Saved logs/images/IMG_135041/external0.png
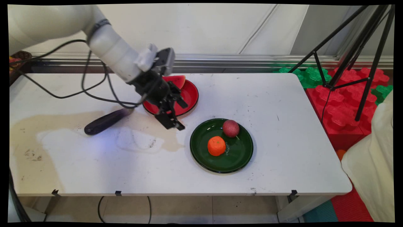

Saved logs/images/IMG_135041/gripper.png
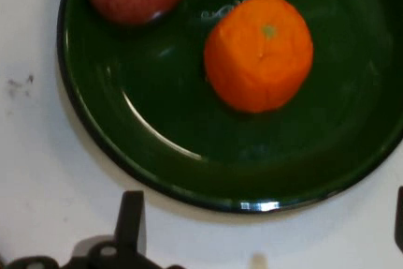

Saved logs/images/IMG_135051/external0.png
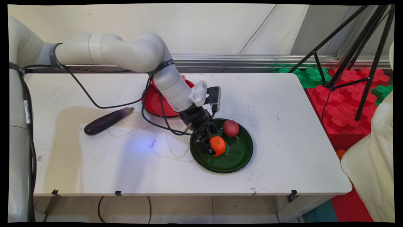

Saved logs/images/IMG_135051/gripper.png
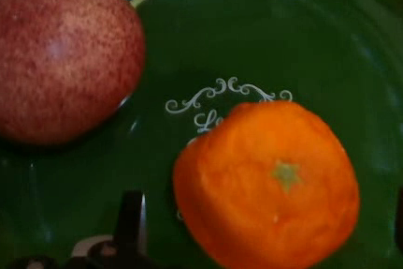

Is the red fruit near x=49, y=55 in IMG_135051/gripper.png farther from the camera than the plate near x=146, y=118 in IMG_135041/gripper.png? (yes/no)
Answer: no
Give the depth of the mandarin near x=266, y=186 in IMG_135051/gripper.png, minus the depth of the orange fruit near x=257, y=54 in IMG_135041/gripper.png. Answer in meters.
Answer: -0.135
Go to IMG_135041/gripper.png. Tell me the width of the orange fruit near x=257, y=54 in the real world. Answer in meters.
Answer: 0.069
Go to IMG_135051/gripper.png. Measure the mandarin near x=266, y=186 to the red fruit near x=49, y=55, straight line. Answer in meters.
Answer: 0.082
